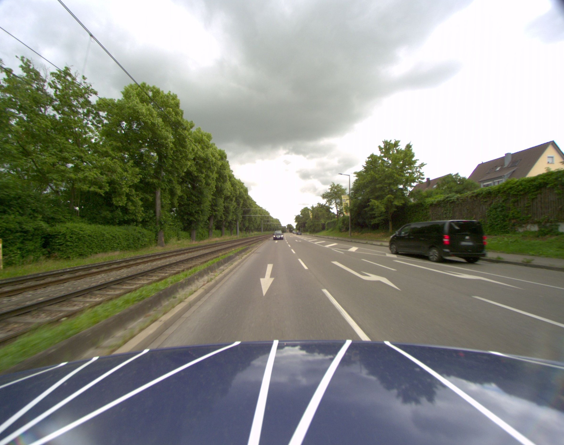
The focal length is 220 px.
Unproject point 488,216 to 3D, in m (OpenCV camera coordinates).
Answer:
(14.60, -0.38, 15.74)

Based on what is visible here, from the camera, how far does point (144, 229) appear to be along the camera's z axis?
20.4 meters

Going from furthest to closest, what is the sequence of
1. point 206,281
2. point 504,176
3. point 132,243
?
point 504,176 > point 132,243 > point 206,281

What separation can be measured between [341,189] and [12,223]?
50.5 m

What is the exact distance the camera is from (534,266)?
29.0 ft

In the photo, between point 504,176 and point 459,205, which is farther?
point 504,176

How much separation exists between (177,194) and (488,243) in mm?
24203

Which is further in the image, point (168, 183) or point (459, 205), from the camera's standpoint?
point (168, 183)

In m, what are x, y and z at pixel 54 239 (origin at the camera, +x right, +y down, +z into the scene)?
(-13.25, 1.02, 12.13)

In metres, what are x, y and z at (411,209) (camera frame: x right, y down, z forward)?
(15.41, -1.51, 26.44)

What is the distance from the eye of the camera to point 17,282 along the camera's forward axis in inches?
308

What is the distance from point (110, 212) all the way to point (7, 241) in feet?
30.0

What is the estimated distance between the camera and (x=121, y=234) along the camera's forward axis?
15.9 meters

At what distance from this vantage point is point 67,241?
40.4 ft

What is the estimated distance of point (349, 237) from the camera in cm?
3743

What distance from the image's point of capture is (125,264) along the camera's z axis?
12.3 metres

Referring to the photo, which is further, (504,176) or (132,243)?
(504,176)

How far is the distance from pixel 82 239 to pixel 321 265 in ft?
47.3

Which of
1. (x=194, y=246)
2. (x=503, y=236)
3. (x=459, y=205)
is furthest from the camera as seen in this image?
(x=194, y=246)

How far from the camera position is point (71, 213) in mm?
14575

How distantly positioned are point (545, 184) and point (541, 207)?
52.2 inches

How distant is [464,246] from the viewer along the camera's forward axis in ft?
27.1

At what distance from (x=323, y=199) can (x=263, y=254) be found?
4178cm
